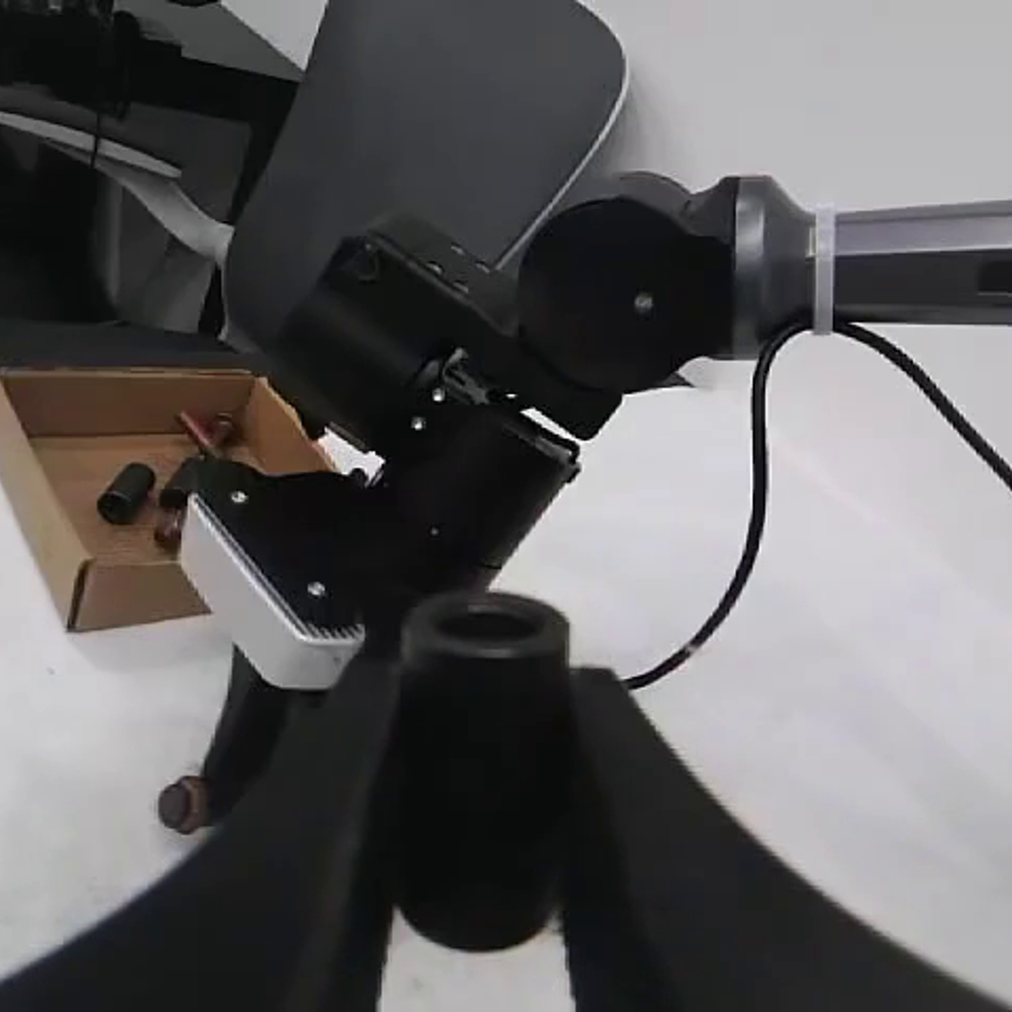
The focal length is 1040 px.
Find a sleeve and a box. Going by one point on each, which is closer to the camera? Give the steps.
Sleeve: at (473, 844), depth ≈ 10.4 cm
Box: at (142, 591), depth ≈ 46.2 cm
Comparison: 10.4 < 46.2
Closer: sleeve
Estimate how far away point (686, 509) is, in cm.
76.6
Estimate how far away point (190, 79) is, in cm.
140.1
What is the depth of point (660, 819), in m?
0.08
